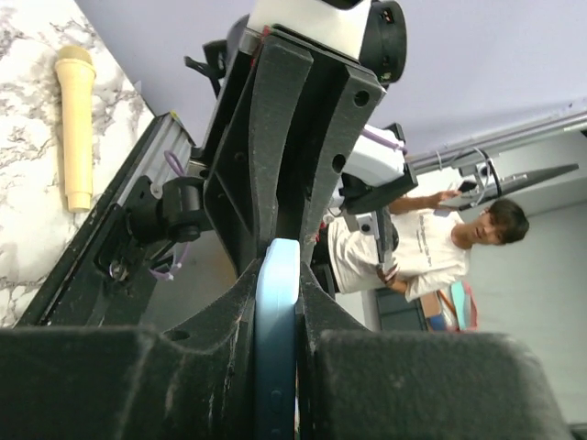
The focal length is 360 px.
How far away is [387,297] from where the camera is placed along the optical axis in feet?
7.975

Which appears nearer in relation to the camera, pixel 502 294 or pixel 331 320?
pixel 331 320

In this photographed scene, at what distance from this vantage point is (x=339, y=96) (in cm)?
16.6

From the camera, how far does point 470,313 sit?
2.309 metres

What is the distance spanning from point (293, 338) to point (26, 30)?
58.3 cm

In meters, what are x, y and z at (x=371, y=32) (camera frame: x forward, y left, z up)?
(0.236, -0.050, 0.127)

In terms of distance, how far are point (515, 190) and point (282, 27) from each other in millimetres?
635

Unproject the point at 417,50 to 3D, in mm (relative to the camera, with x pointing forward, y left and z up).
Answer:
(644, -220, 314)

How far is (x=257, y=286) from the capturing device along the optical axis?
0.348 ft

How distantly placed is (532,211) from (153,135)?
119.16 inches

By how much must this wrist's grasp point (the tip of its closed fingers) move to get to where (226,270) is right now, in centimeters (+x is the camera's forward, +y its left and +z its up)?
(66.6, 15.2, -8.7)

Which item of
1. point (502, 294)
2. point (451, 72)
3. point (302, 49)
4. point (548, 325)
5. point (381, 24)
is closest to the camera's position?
point (302, 49)

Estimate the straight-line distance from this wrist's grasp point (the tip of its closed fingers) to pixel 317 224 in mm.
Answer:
39

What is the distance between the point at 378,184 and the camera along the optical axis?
1.598 ft

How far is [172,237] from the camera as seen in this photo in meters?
0.516

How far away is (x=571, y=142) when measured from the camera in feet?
8.739

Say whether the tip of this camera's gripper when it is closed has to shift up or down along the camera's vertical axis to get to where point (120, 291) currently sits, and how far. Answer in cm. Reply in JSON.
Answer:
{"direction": "down", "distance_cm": 7.5}

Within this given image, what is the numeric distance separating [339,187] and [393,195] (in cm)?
7.7

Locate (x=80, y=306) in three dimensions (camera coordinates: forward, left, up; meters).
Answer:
(0.438, 0.266, -0.101)

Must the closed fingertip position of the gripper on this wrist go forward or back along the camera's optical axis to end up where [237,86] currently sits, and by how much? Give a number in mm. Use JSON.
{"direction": "forward", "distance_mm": 30}

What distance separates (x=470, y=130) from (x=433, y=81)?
0.158 metres

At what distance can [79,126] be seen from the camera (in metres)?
0.471

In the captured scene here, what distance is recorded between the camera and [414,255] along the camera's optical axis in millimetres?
1672

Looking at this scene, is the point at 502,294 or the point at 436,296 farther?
the point at 502,294

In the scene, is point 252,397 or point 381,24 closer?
point 252,397

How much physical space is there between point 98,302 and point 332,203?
34.4cm

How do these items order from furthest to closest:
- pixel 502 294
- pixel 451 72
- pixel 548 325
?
pixel 502 294
pixel 548 325
pixel 451 72
